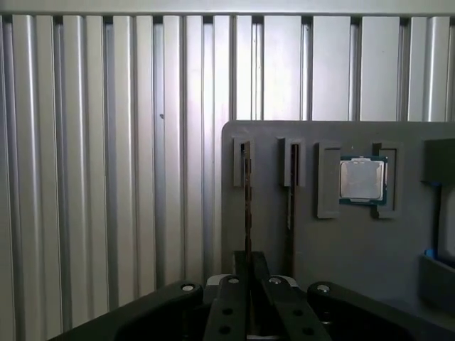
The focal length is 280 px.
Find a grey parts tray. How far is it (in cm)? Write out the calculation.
Position in the image: (364, 248)
Edge pixels: (222, 223), (434, 223)
Apparent span = 434 - 222 = 212 px
Physical span ≈ 16.9 cm
Depth = focal length × physical span / apparent span = 280 × 16.9 / 212 = 22.3 cm
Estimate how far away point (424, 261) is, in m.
0.22
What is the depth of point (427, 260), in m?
0.22
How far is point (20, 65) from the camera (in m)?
0.22
